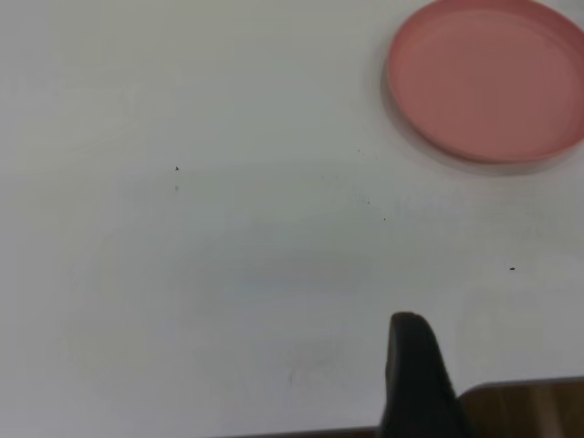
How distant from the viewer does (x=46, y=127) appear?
437 millimetres

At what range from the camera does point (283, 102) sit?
17.70 inches

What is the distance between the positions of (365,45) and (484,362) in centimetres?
27.5

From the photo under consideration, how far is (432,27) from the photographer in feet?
1.565

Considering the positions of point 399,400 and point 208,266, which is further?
point 208,266

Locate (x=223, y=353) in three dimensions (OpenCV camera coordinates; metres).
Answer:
(-0.048, 0.083, 0.363)

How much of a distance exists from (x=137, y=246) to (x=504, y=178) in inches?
10.78

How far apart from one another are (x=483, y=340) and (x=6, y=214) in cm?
34.1

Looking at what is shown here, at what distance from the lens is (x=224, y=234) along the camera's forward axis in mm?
399

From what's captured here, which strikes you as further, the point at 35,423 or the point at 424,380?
the point at 35,423

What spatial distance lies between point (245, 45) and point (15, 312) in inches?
10.74

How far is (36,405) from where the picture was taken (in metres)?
0.347

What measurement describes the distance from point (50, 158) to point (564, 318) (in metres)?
0.383

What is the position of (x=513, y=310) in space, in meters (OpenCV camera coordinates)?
(0.143, 0.057, 0.375)

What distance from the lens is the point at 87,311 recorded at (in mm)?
374

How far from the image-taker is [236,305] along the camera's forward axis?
37.7 cm

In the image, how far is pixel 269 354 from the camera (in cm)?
36.3

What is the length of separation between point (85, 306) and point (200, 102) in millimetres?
181

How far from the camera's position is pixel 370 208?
0.408 meters

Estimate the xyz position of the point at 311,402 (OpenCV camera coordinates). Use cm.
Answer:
(0.8, 11.0, 34.9)
